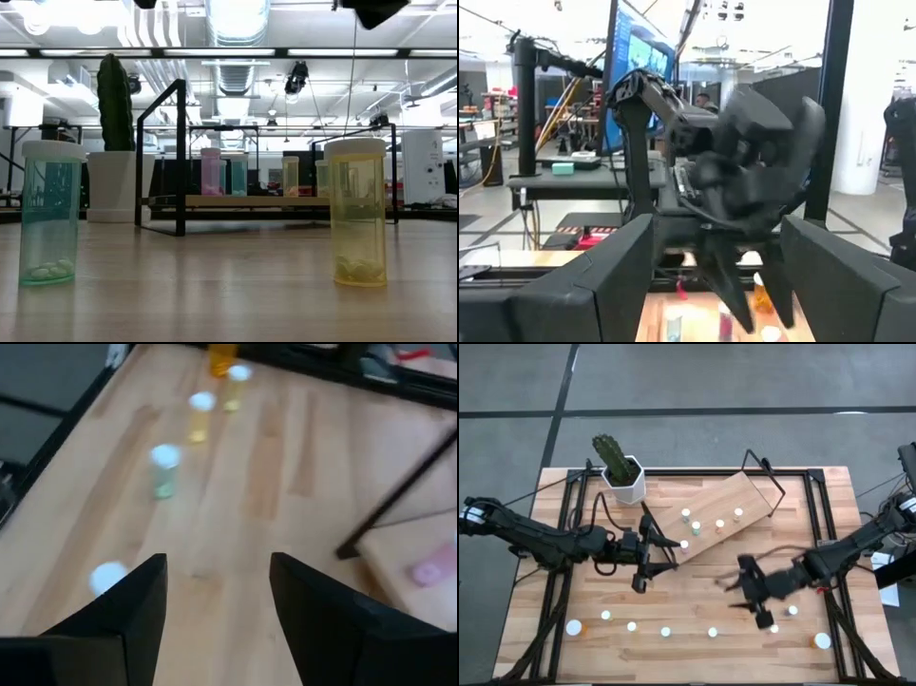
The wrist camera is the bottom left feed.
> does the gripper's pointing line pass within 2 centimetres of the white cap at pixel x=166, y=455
no
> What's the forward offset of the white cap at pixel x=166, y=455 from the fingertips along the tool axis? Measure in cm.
approximately 21.6 centimetres
